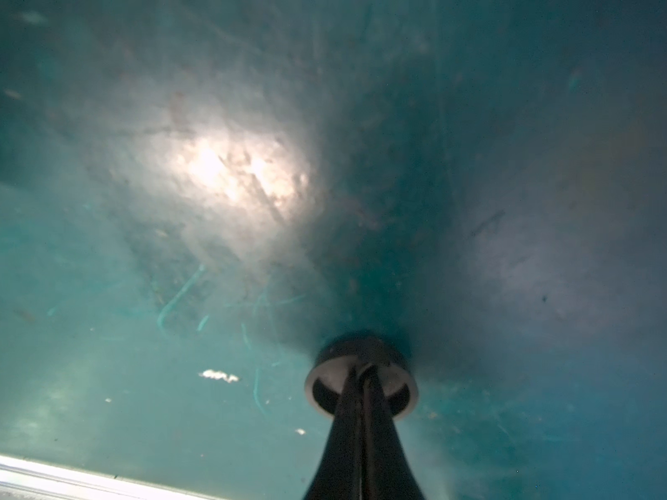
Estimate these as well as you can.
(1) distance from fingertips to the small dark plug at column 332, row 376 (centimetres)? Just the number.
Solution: 1.2
